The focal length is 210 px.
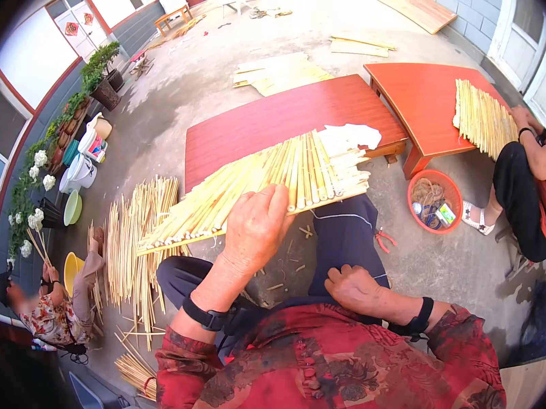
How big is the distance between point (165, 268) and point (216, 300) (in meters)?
0.263

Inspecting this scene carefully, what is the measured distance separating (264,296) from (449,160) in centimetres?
104.9

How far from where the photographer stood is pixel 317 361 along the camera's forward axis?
7.91 inches

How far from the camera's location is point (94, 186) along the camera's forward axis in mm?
1486

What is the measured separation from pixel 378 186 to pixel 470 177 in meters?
0.525

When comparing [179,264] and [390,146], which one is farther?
[390,146]

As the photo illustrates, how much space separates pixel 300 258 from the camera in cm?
79.6

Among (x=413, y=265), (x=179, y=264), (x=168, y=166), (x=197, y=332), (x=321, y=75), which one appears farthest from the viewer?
(x=168, y=166)

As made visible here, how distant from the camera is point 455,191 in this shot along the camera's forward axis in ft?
2.067

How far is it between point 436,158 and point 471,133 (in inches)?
10.94

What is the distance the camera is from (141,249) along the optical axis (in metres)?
0.380

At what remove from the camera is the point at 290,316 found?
0.354m

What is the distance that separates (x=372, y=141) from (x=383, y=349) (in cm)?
66.0

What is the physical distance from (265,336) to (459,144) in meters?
0.874

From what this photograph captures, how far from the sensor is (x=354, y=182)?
28.2 cm

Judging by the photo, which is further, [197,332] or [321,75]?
[321,75]

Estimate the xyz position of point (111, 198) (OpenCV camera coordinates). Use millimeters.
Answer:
(-1277, -44, 1290)

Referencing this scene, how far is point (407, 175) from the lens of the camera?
0.768m

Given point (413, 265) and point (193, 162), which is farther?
point (193, 162)

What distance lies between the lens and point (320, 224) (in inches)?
18.34

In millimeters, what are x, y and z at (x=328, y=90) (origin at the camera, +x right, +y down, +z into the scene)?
(236, -495, 791)

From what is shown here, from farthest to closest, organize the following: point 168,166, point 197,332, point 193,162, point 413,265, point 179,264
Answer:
point 168,166 → point 193,162 → point 413,265 → point 179,264 → point 197,332

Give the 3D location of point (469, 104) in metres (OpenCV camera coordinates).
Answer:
(0.855, -0.441, 0.528)
